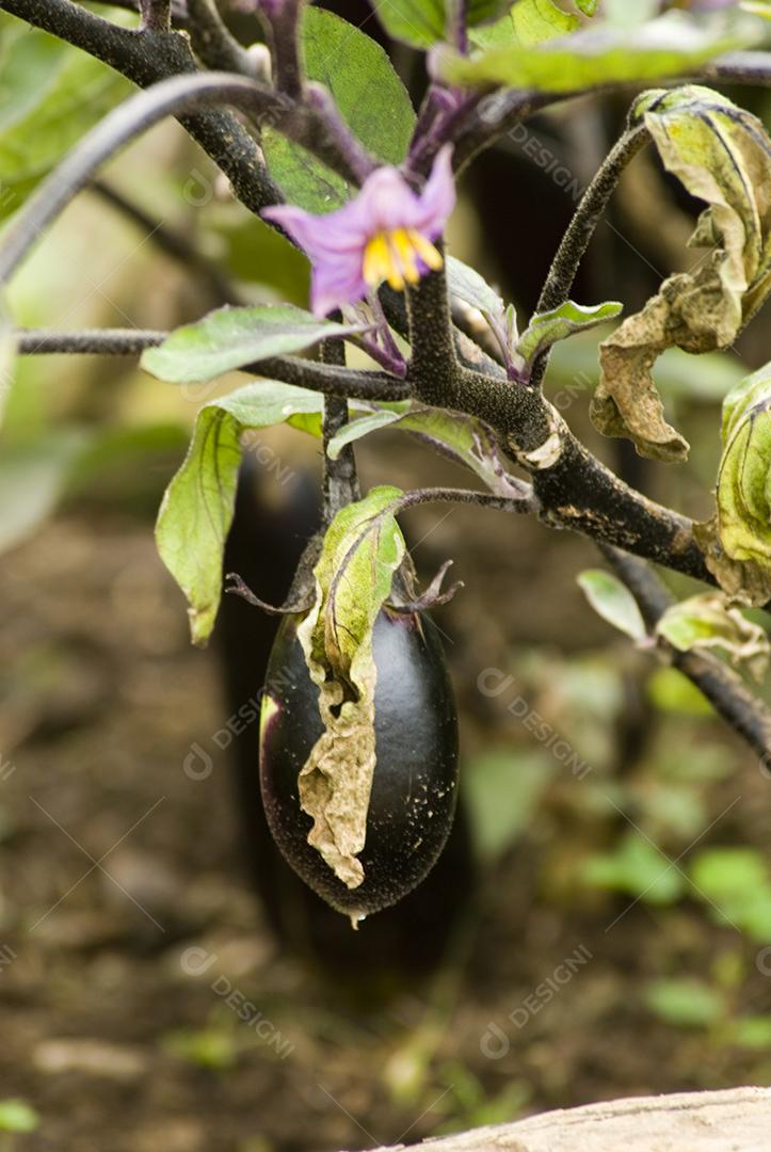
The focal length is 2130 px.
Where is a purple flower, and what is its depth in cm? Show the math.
Pixel: (373, 235)
Opposite edges: (314, 268), (454, 191)
Span in pixels = √((454 − 314)² + (268 − 191)²) = 160 px
True span ≈ 4.3 cm
Distance = focal length × true span ÷ span in pixels = 2130 × 4.3 ÷ 160 = 57.2 cm
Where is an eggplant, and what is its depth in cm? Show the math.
Pixel: (396, 768)
Opposite edges: (354, 925), (384, 607)
Span in pixels = √((384 − 354)² + (925 − 607)²) = 319 px
True span ≈ 10.9 cm
Distance = focal length × true span ÷ span in pixels = 2130 × 10.9 ÷ 319 = 72.8 cm
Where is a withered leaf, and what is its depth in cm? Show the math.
Pixel: (716, 278)
Opposite edges: (643, 451), (733, 106)
Span in pixels = √((733 − 643)² + (451 − 106)²) = 357 px
True span ≈ 11.2 cm
Distance = focal length × true span ÷ span in pixels = 2130 × 11.2 ÷ 357 = 66.8 cm
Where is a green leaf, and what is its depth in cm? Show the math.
Pixel: (346, 676)
Opposite edges: (336, 874), (373, 490)
Span in pixels = √((373 − 336)² + (874 − 490)²) = 386 px
True span ≈ 12.4 cm
Distance = focal length × true span ÷ span in pixels = 2130 × 12.4 ÷ 386 = 68.4 cm
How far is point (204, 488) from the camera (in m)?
0.75
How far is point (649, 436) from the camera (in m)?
0.71
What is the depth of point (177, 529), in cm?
74.1
